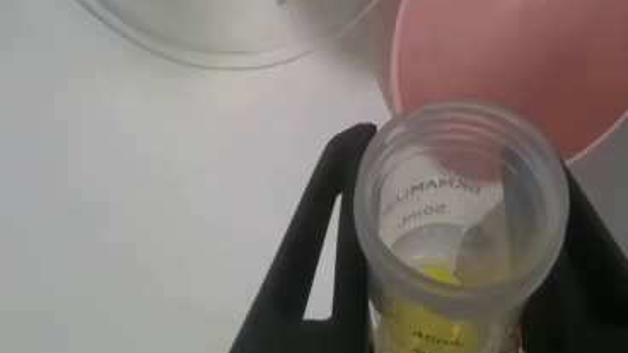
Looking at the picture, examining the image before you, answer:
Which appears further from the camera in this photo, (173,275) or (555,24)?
(173,275)

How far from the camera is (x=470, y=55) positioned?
268 millimetres

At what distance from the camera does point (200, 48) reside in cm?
23.5

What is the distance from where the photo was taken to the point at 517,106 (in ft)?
0.874

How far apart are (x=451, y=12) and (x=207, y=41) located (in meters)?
0.111

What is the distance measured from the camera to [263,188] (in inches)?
11.33

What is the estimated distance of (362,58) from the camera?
265mm

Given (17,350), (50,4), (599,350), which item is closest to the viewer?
(599,350)

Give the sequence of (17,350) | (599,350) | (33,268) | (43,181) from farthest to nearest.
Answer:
(17,350), (33,268), (43,181), (599,350)

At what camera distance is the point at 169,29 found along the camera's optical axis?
8.93 inches

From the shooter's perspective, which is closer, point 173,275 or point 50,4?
point 50,4

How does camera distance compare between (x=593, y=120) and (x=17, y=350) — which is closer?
(x=593, y=120)

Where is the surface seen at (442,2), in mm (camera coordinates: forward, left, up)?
(249, -60, 80)

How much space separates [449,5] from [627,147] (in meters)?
0.232

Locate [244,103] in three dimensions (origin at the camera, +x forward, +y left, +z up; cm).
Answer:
(25.6, 3.0, 3.3)

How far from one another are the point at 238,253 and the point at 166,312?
0.165 feet

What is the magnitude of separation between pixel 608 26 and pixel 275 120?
16.6 cm

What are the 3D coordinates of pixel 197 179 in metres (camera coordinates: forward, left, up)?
(0.271, 0.054, -0.002)

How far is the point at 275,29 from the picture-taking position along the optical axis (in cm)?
24.2

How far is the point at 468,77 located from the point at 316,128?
3.16 inches

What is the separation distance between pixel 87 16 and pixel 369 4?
4.50 inches

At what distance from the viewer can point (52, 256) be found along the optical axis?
26.7 cm

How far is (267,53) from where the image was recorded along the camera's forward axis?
246 mm
